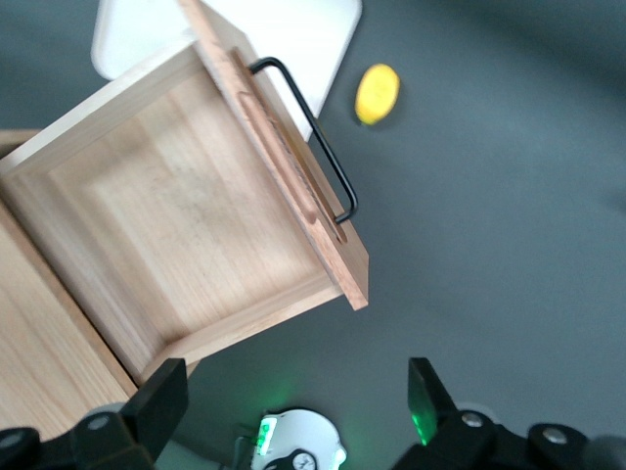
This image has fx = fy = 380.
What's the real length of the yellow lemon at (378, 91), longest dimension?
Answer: 83 millimeters
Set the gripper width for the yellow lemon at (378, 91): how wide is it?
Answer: 55 millimeters
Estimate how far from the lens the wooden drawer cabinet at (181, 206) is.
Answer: 395 millimeters
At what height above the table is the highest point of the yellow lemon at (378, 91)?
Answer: 40 millimeters
